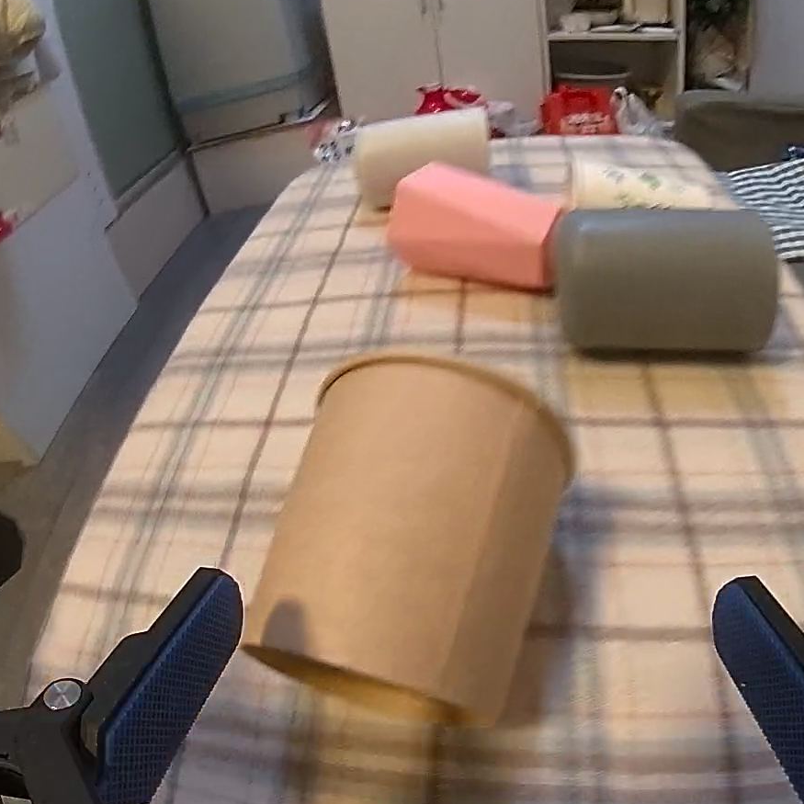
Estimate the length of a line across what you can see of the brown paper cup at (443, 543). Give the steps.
Physical size ≈ 7.1 cm
Edge pixels: (288, 496), (542, 574)
Size in pixels = √((542 - 288)² + (574 - 496)²) = 266 px
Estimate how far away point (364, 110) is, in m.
1.695
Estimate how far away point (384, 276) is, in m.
0.350
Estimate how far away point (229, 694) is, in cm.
16.9
